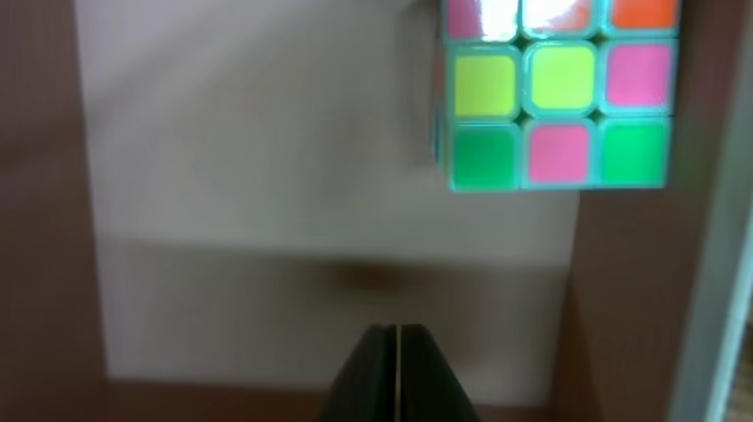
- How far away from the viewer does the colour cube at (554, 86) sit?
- 12.5 centimetres from the camera.
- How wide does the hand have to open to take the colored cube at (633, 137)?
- Roughly 1.8 centimetres.
